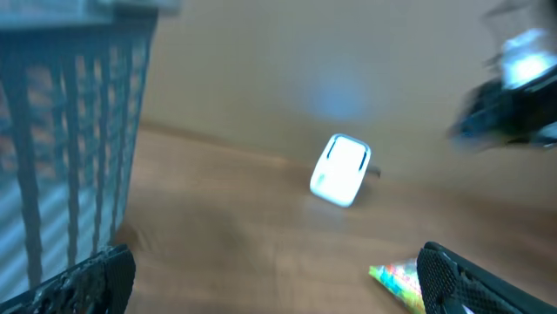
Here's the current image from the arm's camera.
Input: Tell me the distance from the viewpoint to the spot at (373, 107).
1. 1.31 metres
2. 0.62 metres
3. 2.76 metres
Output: 2
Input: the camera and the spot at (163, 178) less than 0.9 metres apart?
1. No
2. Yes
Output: 2
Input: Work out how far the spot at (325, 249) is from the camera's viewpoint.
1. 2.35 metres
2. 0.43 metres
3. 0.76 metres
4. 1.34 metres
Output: 2
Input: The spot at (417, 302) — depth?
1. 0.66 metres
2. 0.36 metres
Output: 2
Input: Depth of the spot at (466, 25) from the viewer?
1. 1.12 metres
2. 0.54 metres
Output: 2
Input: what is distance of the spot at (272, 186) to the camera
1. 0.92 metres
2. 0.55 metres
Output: 2
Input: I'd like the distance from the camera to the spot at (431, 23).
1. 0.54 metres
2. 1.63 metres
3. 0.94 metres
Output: 1
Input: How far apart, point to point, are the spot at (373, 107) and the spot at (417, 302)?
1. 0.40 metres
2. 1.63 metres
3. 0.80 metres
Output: 1
